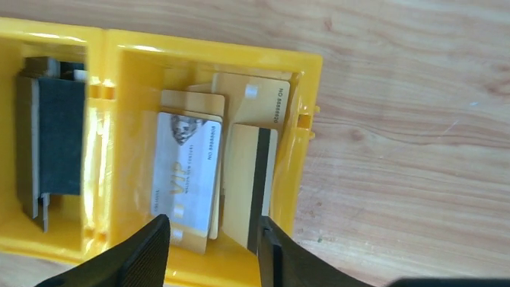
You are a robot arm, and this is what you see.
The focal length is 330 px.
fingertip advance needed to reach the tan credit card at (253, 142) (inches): 3.8
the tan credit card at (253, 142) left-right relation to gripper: right
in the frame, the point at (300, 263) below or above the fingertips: below
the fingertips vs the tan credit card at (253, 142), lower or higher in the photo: lower
